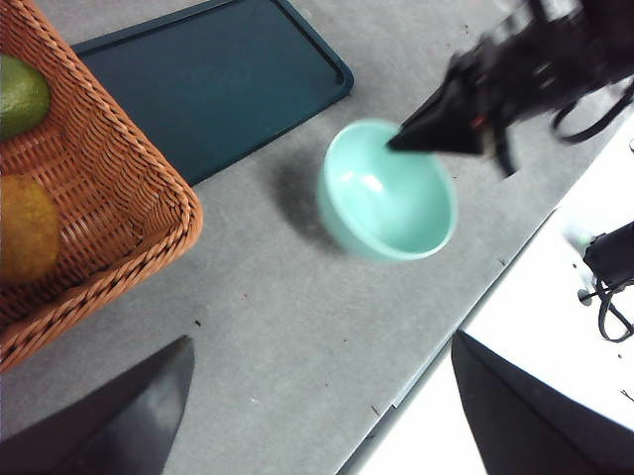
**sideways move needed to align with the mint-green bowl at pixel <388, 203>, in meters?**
Right: 0.060 m

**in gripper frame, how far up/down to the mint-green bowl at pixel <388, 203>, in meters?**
Down: 0.048 m

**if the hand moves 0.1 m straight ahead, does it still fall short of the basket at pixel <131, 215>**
Yes

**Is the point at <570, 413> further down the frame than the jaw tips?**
Yes

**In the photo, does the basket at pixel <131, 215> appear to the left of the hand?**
Yes

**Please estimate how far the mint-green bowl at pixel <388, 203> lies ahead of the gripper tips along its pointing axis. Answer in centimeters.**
~30.9 cm

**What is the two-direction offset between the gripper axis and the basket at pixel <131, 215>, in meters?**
Left: 0.149 m, then down: 0.034 m

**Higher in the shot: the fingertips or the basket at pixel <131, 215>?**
The basket at pixel <131, 215>

